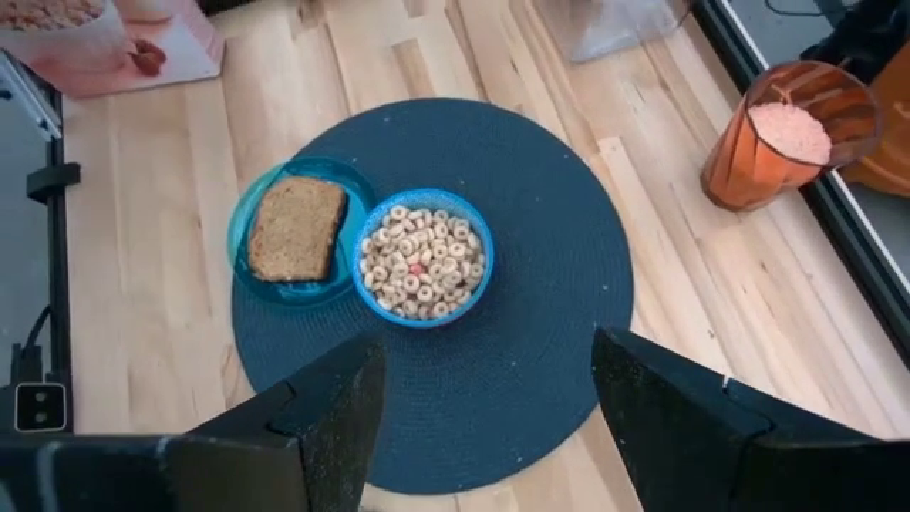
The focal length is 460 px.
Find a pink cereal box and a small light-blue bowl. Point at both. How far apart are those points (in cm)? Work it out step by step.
Pink cereal box: pixel (105, 47), depth ~ 48.2 cm
Small light-blue bowl: pixel (421, 198), depth ~ 40.7 cm
Offset in the image plane ~ 37.9 cm
Depth offset = 48.2 - 40.7 = 7.5 cm
Total distance = sqrt(offset in the image plane**2 + depth offset**2) = sqrt(37.9**2 + 7.5**2) = 38.6 cm
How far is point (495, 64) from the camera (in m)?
0.51
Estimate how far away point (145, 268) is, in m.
0.47
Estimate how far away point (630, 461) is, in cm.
9.0
